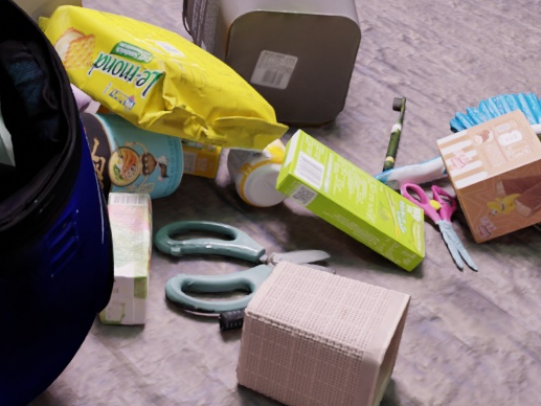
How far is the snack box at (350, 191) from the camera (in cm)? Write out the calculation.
Opposite edges: (284, 158), (424, 249)
Actual span across the view ≈ 16.2 cm
Apparent span = sqrt((424 - 284)^2 + (249 - 158)^2) = 167 px
Focal length ≈ 960 px
Depth = focal length * actual span / apparent span = 960 * 16.2 / 167 = 93.1 cm
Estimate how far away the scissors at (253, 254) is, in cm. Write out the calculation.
Opposite edges: (158, 251), (326, 252)
Actual span across the view ≈ 15.1 cm
Apparent span = sqrt((326 - 158)^2 + (252 - 251)^2) = 168 px
Depth = focal length * actual span / apparent span = 960 * 15.1 / 168 = 86.3 cm
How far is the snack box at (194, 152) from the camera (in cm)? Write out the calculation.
Opposite edges: (96, 111), (222, 156)
Actual span across the view ≈ 14.3 cm
Apparent span = sqrt((222 - 96)^2 + (156 - 111)^2) = 134 px
Depth = focal length * actual span / apparent span = 960 * 14.3 / 134 = 102.4 cm
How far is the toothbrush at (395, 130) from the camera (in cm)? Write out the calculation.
Opposite edges: (400, 96), (389, 170)
Actual span across the view ≈ 8.8 cm
Apparent span = sqrt((400 - 389)^2 + (170 - 96)^2) = 75 px
Depth = focal length * actual span / apparent span = 960 * 8.8 / 75 = 112.6 cm
